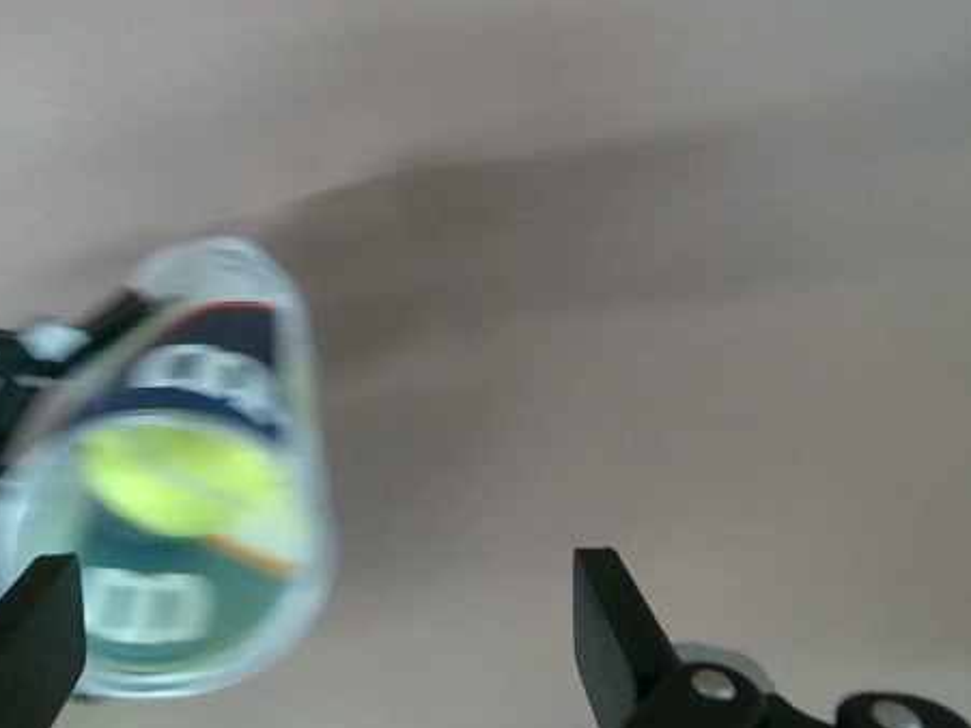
- I'd like the real length of the yellow tennis ball near (175, 479), please. Reply in plain English.
- Somewhere around 0.058 metres.
- How far back from the lens is the yellow tennis ball near (175, 479)? Reply in plain English.
- Maybe 0.237 metres.
